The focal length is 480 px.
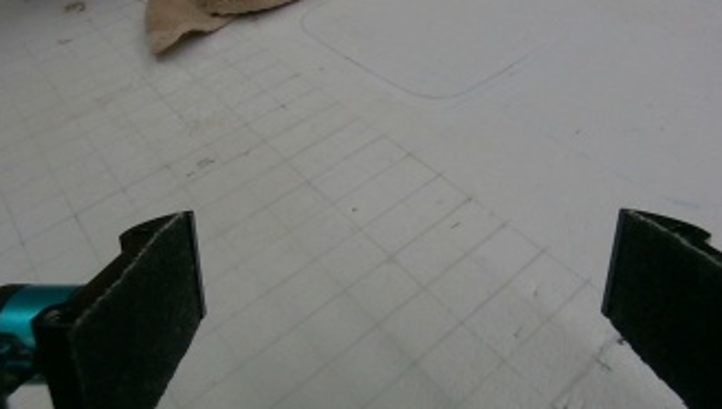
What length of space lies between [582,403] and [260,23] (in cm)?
29.6

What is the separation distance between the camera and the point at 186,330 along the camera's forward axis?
9.3 centimetres

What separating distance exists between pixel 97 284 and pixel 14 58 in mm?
343

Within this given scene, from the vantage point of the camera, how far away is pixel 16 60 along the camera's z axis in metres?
0.323

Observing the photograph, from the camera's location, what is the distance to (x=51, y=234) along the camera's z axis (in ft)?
0.701

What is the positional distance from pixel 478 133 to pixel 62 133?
0.227 meters

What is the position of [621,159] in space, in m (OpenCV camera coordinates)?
(0.122, -0.021, 0.226)

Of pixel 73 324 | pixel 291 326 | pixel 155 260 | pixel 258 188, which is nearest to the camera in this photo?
pixel 73 324

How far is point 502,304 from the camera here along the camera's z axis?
0.179 metres

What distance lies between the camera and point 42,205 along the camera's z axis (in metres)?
0.226

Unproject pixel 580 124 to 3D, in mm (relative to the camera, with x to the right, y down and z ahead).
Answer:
(110, -40, 244)

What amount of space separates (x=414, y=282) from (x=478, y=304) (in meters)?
0.025

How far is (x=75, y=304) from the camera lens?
0.065 meters

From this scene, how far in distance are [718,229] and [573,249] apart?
6.1 centimetres

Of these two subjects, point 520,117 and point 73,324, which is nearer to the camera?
point 73,324

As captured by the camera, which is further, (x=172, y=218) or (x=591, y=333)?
(x=591, y=333)

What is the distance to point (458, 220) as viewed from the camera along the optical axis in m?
0.207

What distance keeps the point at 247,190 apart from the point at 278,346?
0.083m

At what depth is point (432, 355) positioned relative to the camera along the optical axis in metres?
0.167

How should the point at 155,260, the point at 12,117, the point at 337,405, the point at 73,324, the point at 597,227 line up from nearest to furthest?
the point at 73,324, the point at 155,260, the point at 337,405, the point at 597,227, the point at 12,117

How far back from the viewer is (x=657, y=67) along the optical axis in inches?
10.75

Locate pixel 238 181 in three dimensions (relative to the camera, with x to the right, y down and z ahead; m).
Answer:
(-0.059, -0.011, 0.230)
